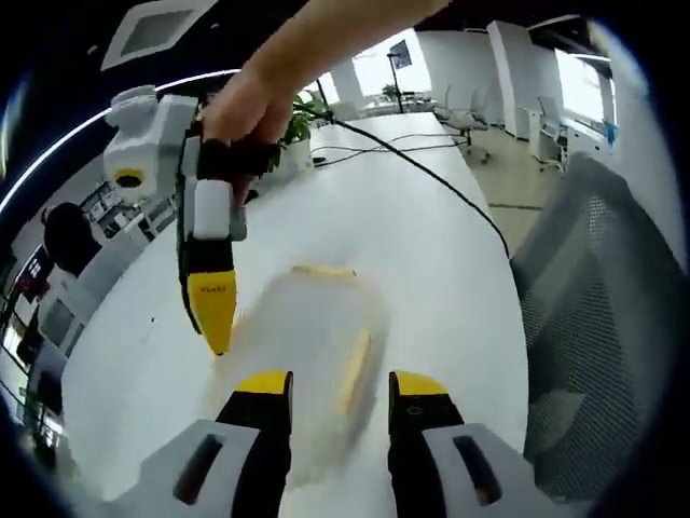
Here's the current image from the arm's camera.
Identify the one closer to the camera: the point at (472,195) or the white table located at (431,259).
The white table located at (431,259).
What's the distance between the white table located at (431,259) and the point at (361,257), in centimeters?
9.7 cm.
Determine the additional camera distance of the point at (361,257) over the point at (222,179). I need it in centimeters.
20.2 cm.
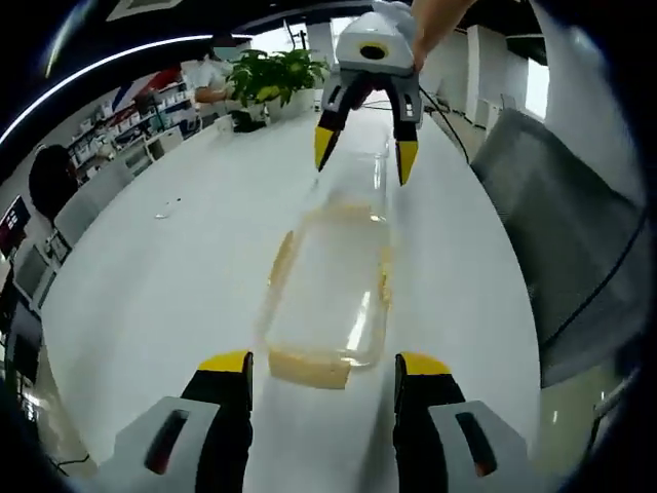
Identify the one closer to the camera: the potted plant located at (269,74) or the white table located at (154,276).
The white table.
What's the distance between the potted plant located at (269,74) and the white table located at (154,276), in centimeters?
70.9 cm.
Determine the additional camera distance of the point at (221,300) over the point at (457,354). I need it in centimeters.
6.2 cm.
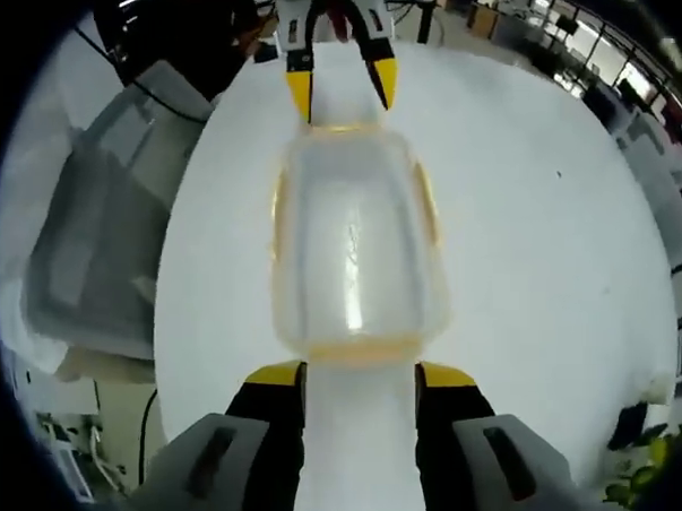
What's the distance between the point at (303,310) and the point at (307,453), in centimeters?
13.7 cm.
